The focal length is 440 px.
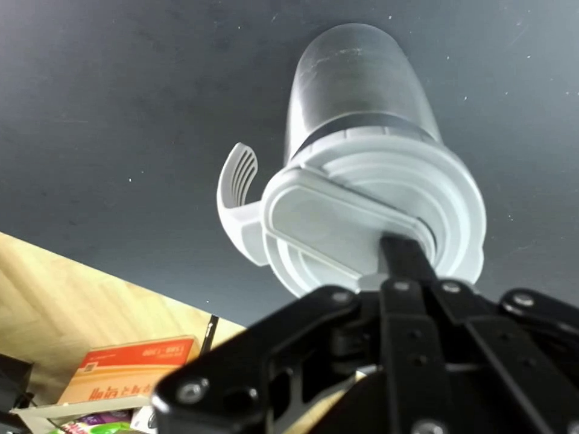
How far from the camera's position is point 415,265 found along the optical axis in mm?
142

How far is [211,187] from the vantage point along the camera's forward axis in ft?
1.450

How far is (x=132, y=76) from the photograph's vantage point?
0.390m

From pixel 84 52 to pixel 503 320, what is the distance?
1.290ft

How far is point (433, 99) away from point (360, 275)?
0.253 meters

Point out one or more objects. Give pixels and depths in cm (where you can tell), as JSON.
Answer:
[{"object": "handle", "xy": [238, 207]}, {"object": "orange box", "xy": [132, 368], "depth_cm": 153.1}]

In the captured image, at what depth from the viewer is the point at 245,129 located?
1.336 feet

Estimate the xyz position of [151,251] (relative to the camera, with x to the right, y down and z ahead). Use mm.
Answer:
(-148, 38, 490)

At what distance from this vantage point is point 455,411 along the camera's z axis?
0.072 meters

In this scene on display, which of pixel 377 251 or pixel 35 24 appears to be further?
pixel 35 24

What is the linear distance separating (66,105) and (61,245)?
16.1 centimetres

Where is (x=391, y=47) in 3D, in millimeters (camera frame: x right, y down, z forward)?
(73, -121, 312)

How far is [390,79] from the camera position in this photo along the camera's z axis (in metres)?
0.233

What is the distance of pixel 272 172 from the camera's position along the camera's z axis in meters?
0.427

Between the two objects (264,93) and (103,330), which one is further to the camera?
(103,330)

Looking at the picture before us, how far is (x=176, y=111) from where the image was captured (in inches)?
15.89

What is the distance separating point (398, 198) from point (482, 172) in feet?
0.923
